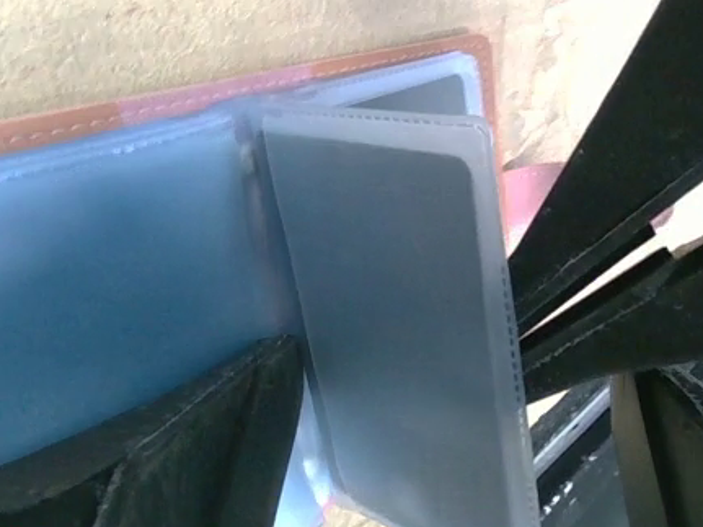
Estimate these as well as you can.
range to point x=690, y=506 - 85 mm.
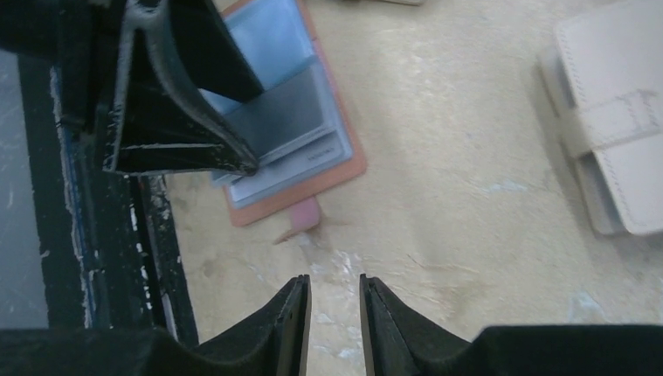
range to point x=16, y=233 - 358 mm.
